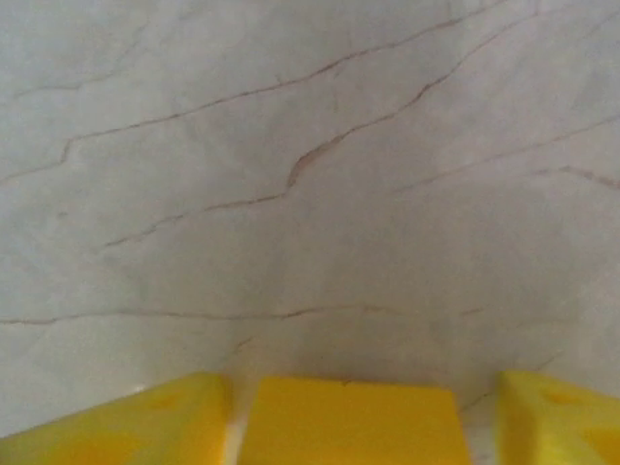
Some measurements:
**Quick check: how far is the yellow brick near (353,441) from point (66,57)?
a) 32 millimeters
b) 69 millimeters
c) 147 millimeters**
b

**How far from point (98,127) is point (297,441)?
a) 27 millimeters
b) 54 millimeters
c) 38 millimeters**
b

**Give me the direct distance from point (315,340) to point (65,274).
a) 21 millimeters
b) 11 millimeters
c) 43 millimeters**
c

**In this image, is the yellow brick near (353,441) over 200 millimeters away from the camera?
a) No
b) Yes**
a

